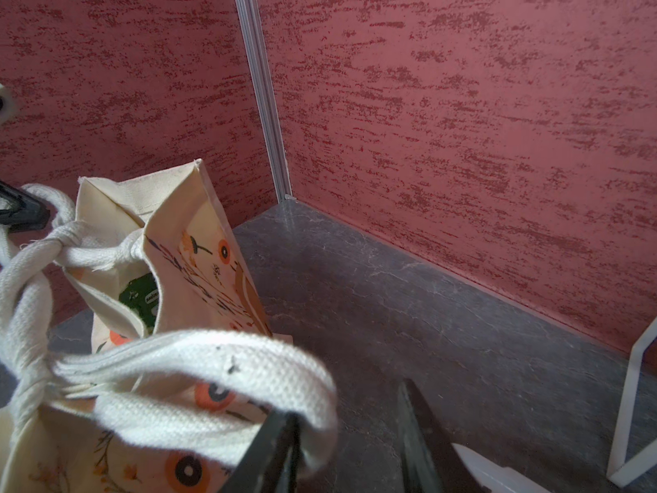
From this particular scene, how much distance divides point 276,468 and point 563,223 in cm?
47.2

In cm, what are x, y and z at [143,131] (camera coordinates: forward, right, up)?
(56.9, -36.4, 21.5)

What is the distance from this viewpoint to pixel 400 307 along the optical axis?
48.5cm

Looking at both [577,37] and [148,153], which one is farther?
[148,153]

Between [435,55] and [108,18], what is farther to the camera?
[108,18]

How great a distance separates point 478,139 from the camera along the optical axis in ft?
1.321

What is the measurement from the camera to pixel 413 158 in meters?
0.499

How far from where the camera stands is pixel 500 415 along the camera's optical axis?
34.2 cm

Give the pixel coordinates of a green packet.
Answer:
(141,298)

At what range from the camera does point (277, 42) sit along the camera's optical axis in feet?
1.991

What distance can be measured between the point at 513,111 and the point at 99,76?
0.667 meters

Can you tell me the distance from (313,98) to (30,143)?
1.604 feet

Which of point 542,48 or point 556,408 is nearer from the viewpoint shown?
point 542,48

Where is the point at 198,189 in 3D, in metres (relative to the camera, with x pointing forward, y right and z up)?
(0.251, -0.114, 0.048)

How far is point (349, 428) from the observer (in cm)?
35.4

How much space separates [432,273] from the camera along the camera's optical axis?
54.1 cm

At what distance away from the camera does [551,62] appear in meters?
0.305

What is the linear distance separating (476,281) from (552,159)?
237mm
